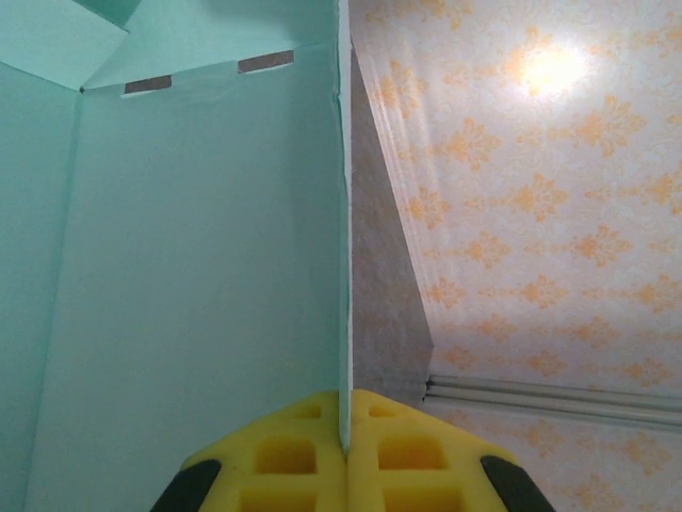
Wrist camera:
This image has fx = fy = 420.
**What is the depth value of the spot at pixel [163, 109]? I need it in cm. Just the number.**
15.9

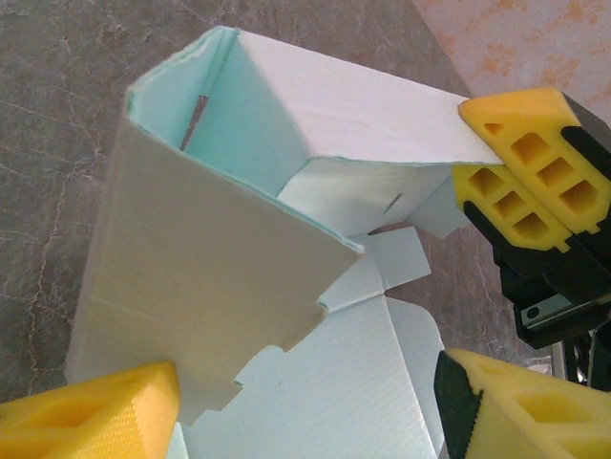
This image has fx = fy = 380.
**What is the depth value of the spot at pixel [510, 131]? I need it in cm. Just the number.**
13.7

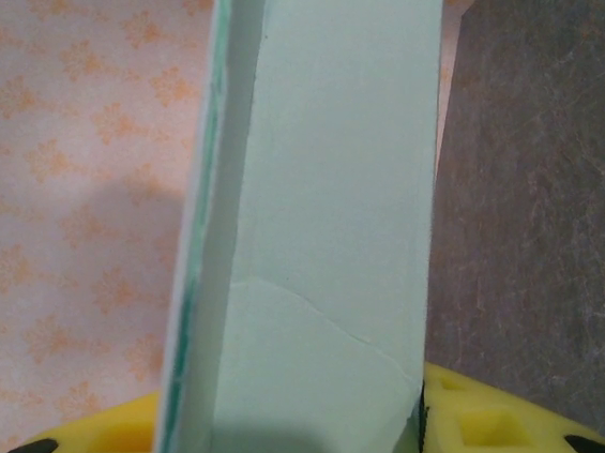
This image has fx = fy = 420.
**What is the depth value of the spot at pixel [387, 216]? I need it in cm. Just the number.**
7.8

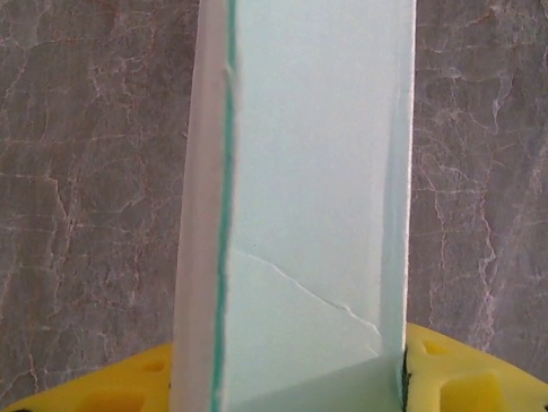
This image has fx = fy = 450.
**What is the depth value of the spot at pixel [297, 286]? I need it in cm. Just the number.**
7.3

